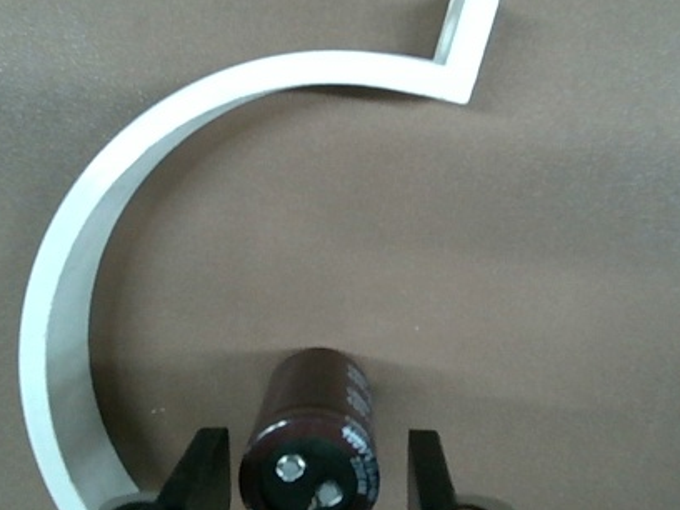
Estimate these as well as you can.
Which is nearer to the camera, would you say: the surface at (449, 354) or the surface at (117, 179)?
the surface at (117, 179)
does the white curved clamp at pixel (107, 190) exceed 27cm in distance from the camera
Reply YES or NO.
NO
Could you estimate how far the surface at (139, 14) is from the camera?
16.3cm
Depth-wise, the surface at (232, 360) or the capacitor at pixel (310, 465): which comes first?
the capacitor at pixel (310, 465)
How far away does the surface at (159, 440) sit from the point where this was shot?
18.3cm
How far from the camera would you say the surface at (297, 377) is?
16.0cm
